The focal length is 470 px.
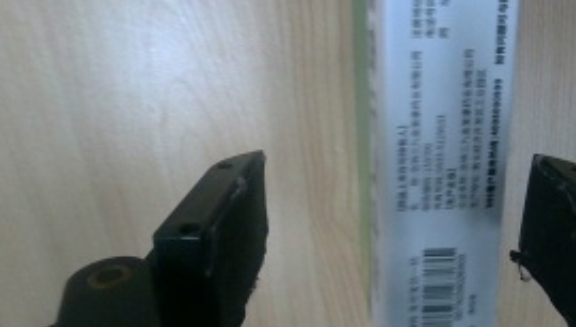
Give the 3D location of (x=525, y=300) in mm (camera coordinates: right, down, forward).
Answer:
(120, 69, 220)

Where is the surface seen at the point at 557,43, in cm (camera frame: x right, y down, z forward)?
(11.2, -5.0, 18.0)

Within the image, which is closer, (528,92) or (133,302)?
(133,302)

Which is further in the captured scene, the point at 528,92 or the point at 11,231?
the point at 11,231

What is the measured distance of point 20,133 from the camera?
0.678ft

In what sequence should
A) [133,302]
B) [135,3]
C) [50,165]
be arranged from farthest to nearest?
[50,165]
[135,3]
[133,302]

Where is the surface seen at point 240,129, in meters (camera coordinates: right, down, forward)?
(-0.019, -0.014, 0.200)

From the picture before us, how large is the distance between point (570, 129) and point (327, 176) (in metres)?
0.110

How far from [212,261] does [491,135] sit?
0.211 feet

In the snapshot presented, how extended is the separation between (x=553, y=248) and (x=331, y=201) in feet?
0.423

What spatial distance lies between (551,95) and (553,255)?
0.130 m

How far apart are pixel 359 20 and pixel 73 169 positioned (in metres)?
0.136

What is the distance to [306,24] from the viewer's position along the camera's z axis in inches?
7.25

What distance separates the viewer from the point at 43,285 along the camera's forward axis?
230 mm

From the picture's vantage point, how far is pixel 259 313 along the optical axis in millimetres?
229

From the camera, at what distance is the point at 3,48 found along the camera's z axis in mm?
196

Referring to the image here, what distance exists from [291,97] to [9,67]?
111mm

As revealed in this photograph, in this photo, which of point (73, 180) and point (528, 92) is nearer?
point (528, 92)

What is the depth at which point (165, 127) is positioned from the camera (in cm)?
20.2

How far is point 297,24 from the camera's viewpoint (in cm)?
18.5

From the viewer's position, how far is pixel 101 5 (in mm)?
188

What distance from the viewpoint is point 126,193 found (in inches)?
8.37

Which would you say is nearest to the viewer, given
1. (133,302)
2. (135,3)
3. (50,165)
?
(133,302)
